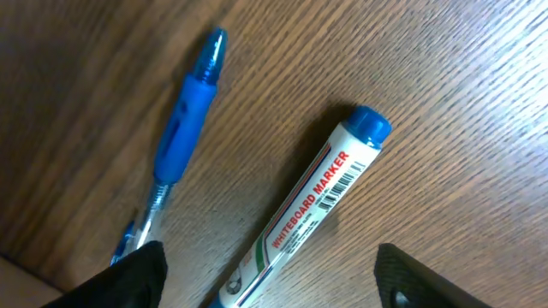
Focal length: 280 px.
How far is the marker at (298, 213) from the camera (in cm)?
9.8
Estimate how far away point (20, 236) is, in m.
0.139
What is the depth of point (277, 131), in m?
0.102
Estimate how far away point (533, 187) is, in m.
0.098
